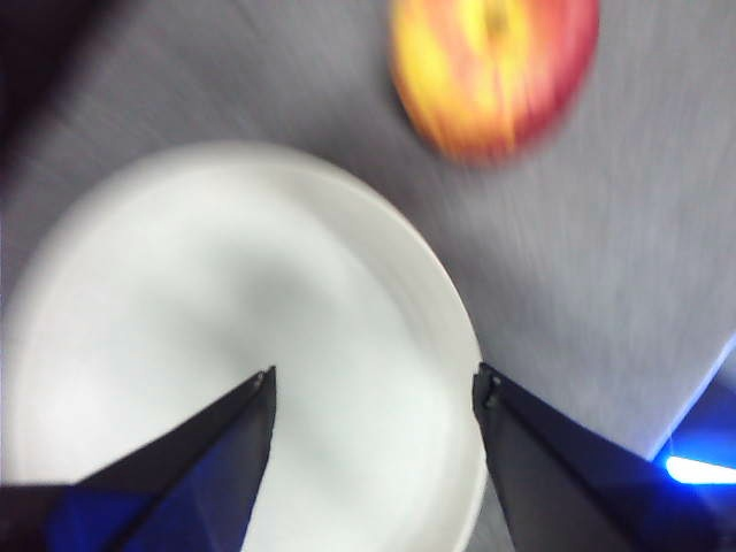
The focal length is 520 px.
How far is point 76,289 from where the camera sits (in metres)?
0.244

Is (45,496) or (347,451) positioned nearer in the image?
(45,496)

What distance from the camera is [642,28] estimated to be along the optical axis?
0.222 metres

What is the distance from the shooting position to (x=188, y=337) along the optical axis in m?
0.238

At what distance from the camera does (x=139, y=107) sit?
268mm

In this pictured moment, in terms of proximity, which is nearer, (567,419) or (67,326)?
(567,419)

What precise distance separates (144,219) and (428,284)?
13.5cm

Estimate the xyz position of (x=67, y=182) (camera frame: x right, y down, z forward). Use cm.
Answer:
(-15.9, -4.9, 27.0)

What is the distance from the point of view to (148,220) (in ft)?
0.796

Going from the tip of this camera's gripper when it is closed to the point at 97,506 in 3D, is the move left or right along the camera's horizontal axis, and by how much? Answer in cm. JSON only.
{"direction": "left", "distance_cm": 3.0}

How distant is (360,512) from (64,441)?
0.474ft

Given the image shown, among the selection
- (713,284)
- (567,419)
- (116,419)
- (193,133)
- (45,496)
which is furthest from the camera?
(193,133)

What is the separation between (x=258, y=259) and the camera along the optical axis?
0.237m

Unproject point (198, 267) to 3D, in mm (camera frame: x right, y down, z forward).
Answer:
(-82, -4, 242)

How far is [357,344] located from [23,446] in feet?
0.565

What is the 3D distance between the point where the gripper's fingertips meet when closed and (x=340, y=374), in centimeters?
10.2

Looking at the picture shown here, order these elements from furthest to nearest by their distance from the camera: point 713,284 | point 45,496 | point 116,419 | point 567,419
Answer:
point 116,419
point 713,284
point 567,419
point 45,496

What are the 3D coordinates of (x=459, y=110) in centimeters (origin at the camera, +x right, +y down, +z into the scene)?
(2.9, -5.8, 18.2)

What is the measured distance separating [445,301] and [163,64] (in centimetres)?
18.9

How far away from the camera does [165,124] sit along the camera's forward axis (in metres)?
0.264

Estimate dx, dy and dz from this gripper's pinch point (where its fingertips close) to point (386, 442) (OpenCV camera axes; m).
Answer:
(0.003, 0.039, 0.093)

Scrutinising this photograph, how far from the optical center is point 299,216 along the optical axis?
0.758 feet

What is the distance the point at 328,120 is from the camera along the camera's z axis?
0.248 metres

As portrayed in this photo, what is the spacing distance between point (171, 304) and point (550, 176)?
17.8cm

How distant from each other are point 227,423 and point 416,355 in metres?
0.142

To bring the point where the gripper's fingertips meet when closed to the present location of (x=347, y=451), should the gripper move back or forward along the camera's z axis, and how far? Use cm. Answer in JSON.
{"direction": "forward", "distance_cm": 9.5}
